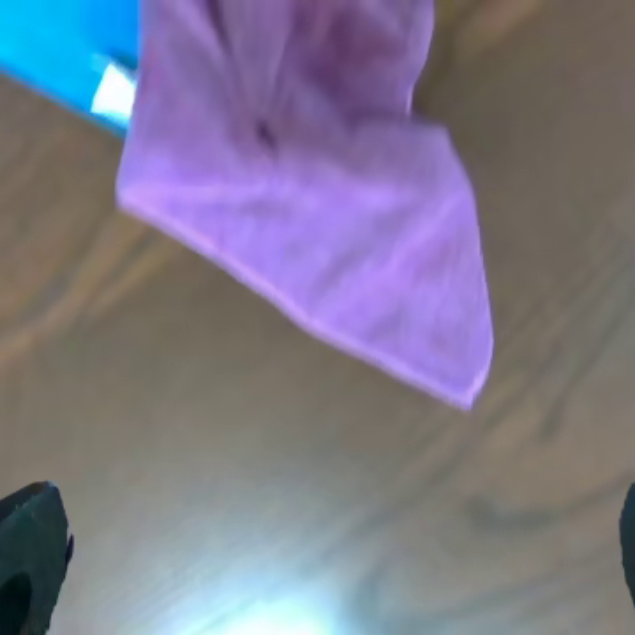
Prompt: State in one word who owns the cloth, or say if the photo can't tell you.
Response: Unknown

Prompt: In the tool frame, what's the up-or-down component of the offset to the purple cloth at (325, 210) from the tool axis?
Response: Jog 0.3 cm up.

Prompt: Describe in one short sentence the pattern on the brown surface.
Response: It has a streaky wood-grain pattern with darker lines.

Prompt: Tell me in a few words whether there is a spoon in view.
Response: No, there isn't.

